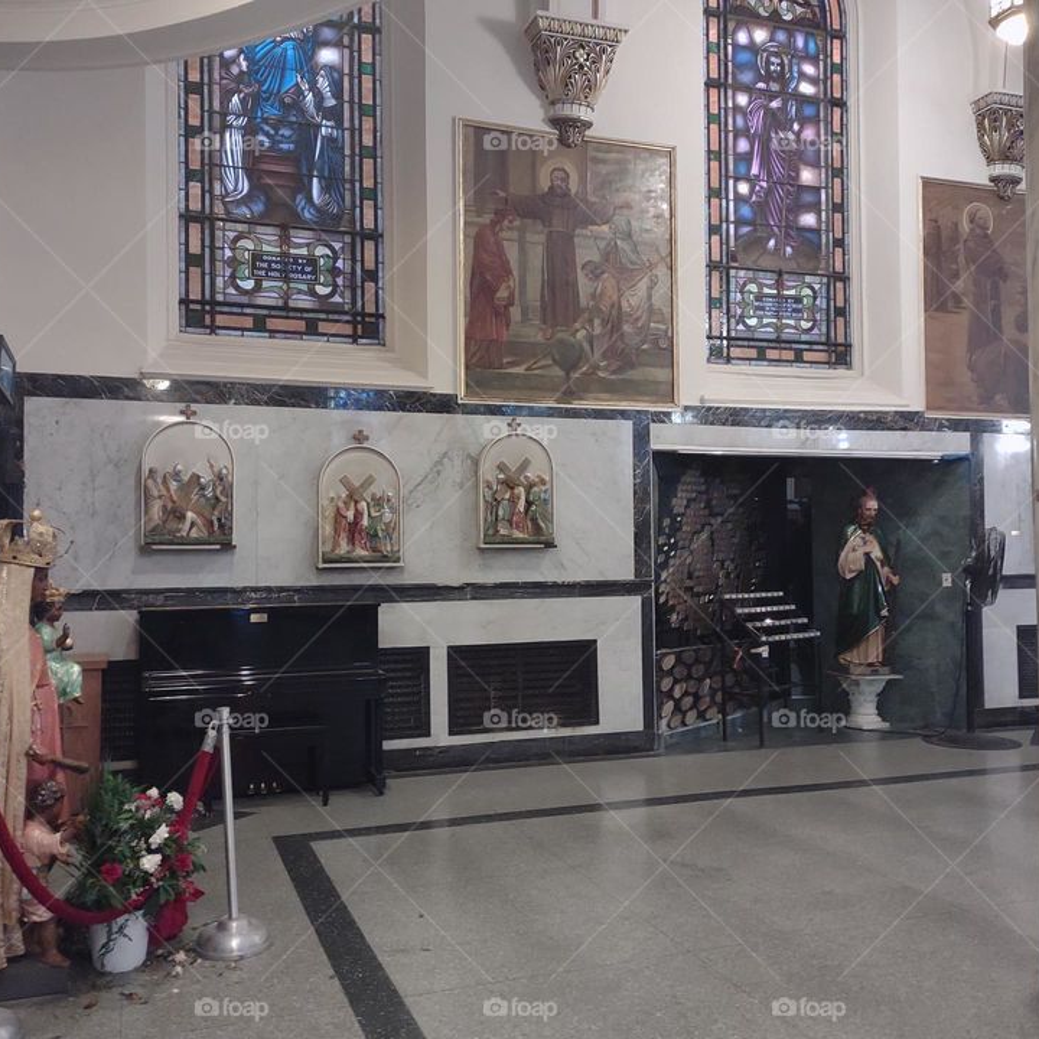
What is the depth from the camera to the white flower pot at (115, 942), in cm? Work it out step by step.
Edge pixels: (119, 917), (118, 974)
Physical size across the line of sight ≈ 22.6 cm
Apparent size = √((119 - 118)² + (974 - 917)²) = 57 px
Focal length ≈ 1050 px
Distance from the camera = focal length × physical size / apparent size = 1050 × 22.6 / 57 = 416.3 cm
